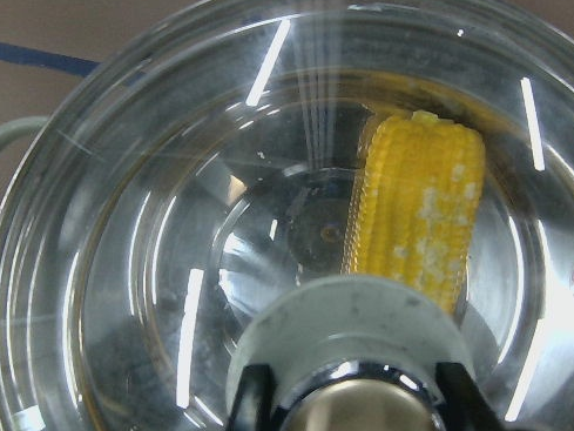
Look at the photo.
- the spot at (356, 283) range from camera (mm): 154
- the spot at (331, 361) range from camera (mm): 137
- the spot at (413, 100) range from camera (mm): 212
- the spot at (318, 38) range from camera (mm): 191
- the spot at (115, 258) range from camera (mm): 222
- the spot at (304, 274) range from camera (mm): 286
